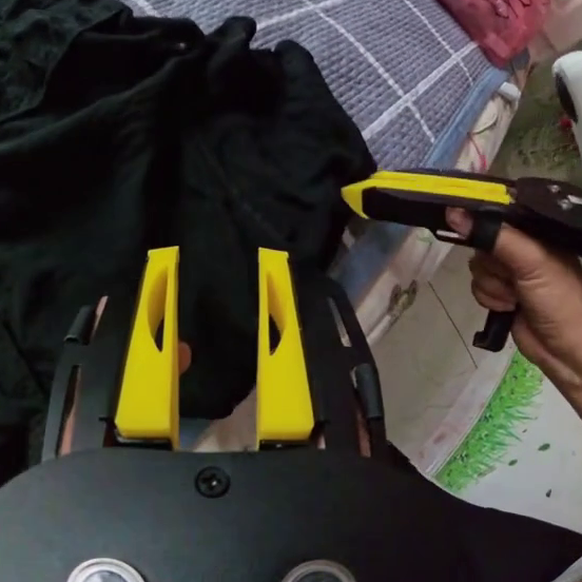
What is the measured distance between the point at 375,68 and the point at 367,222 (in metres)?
0.194

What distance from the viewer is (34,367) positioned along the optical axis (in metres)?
0.157

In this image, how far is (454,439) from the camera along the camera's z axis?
0.960m

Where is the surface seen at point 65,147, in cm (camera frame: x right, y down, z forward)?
(-16.2, -10.5, 15.7)

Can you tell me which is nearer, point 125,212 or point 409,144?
point 125,212

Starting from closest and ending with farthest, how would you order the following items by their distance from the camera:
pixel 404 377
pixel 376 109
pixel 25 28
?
1. pixel 25 28
2. pixel 376 109
3. pixel 404 377

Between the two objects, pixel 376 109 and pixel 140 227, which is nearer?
pixel 140 227

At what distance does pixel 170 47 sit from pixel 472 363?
1.323m

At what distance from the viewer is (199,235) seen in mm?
194

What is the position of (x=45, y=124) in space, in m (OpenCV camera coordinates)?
(-0.184, -0.127, 0.149)

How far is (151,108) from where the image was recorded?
0.171 metres

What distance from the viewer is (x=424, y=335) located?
38.23 inches

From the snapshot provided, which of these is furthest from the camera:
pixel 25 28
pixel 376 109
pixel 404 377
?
pixel 404 377

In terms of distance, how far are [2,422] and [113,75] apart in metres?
0.282

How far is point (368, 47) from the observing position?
279 mm

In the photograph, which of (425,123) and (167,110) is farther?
(425,123)

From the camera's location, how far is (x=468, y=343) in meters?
1.075

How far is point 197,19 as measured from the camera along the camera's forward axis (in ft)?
0.676

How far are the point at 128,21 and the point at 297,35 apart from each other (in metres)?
0.182

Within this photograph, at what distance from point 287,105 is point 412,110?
0.588ft

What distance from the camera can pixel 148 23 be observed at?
0.505 ft

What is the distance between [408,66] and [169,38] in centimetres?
29.9

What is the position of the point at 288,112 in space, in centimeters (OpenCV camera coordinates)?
(0.4, -14.6, 21.8)
